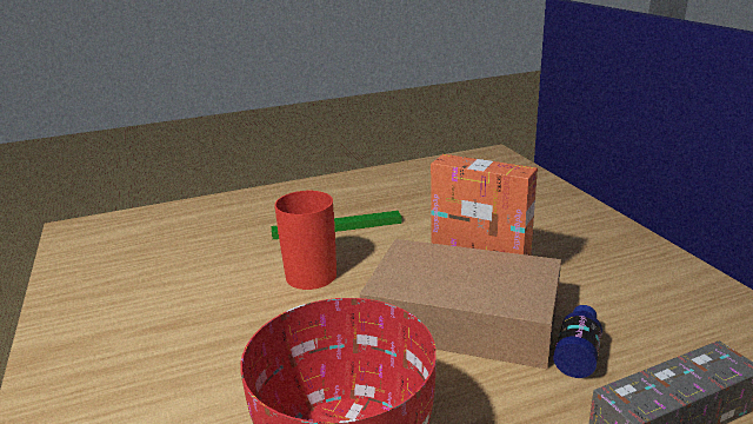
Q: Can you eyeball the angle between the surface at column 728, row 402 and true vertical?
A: 0°.
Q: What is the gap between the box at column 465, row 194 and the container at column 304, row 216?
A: 0.145 m.
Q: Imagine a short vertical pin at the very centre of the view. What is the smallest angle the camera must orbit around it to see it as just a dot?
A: 64°.
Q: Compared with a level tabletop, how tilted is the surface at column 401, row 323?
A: 89°.
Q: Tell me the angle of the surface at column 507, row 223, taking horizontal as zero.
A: 90°.
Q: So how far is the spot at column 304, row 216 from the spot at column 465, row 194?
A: 0.231 m.
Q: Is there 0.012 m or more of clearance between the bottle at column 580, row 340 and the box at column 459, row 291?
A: No.
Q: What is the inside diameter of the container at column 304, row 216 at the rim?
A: 0.082 m.
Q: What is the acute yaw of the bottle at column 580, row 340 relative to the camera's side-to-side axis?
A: 67°.
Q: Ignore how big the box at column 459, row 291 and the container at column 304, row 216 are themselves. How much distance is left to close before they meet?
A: 0.088 m.
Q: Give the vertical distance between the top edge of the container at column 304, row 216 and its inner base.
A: 0.123 m.
